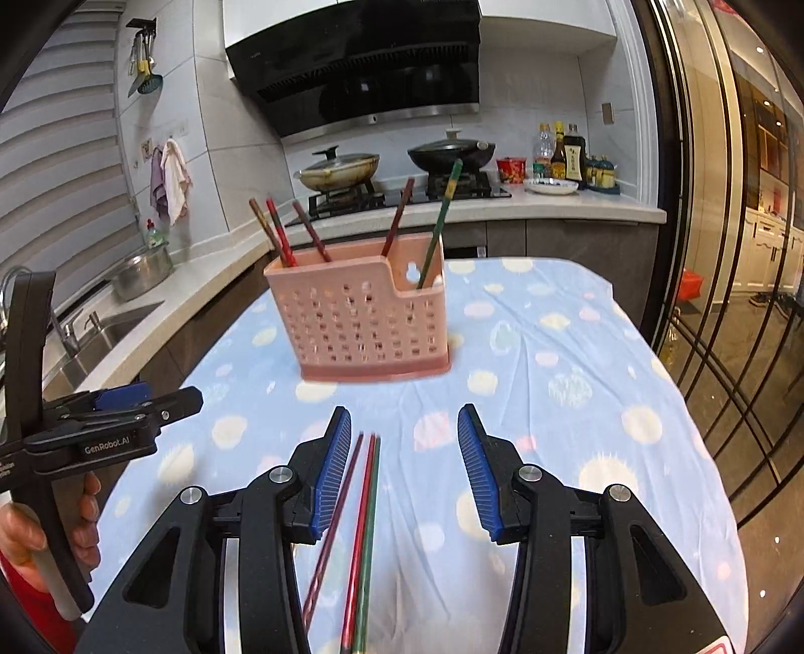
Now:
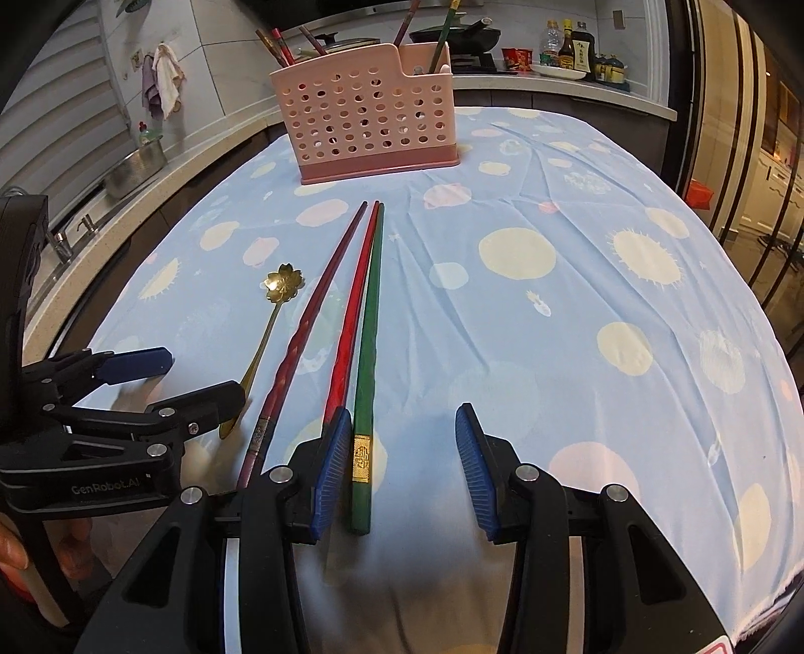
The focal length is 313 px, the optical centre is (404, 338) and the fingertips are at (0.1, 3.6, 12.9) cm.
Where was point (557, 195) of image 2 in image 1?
[536, 419]
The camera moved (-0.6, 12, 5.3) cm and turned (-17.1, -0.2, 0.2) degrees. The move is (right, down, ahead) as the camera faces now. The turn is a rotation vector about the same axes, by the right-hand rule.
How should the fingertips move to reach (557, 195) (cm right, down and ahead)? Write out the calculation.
Same point in image 1: (536, 419)
Lens distortion: too large to triangulate
Estimated depth ≈ 23.0 cm
Right of the camera ≈ 13.4 cm
Down from the camera ≈ -12.5 cm
Offset = (right, down, depth) - fingertips = (13.4, -12.5, 23.0) - (0.1, 3.6, 12.9) = (13.3, -16.1, 10.1) cm
Between the fingers? no
